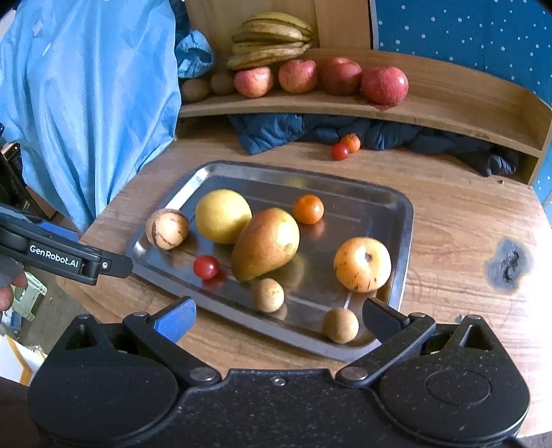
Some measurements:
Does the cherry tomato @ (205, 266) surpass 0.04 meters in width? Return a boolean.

False

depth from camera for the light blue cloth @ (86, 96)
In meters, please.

0.281 meters, roughly.

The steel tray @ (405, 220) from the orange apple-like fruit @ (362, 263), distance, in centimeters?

Close to 9.1 centimeters.

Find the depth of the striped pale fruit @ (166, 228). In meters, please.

0.261 meters from the camera.

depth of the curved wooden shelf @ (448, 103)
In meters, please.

Maybe 0.307 meters.

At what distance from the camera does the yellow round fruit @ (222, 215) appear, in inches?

It's 9.6 inches away.

